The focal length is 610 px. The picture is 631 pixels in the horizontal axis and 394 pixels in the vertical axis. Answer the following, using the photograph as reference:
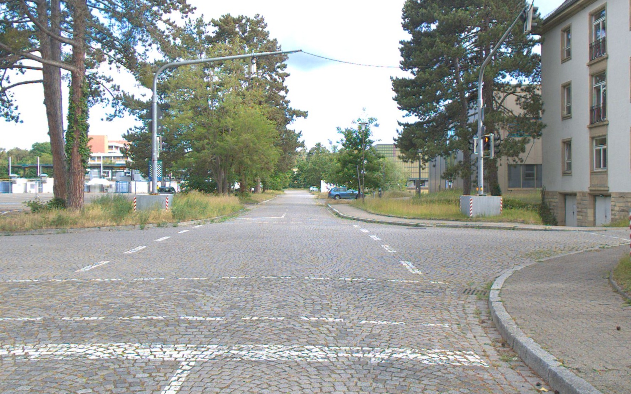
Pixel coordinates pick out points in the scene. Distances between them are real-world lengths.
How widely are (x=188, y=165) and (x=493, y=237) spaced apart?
41933mm

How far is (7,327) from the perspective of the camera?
6.77 metres

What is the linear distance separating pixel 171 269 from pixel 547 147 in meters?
36.7

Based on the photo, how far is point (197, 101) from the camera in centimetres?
5709

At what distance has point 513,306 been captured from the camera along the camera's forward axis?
767 centimetres

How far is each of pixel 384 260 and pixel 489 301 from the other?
3872mm

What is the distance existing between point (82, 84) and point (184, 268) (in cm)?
1677

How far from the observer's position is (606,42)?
1335 inches

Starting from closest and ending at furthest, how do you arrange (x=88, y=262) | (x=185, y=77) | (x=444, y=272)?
(x=444, y=272) < (x=88, y=262) < (x=185, y=77)

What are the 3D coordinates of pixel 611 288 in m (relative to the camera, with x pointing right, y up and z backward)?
(4.17, -1.24, -8.69)

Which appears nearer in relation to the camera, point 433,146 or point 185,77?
point 433,146

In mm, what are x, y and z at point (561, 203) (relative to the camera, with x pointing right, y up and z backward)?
(16339, -423, -40675)

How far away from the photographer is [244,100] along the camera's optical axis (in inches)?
2373

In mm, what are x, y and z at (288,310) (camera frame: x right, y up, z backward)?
(-343, -1343, -7617)

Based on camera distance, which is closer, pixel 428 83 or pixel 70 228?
pixel 70 228

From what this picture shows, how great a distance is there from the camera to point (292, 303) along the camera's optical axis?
318 inches

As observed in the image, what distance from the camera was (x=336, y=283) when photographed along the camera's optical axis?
32.0 feet

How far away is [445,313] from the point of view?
25.5 ft

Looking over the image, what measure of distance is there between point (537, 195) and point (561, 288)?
4324cm

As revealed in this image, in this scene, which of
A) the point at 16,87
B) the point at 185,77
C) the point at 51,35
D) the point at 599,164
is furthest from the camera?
the point at 185,77

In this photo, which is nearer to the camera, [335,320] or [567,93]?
[335,320]

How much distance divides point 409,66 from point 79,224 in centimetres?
2872

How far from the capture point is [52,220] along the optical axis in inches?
846
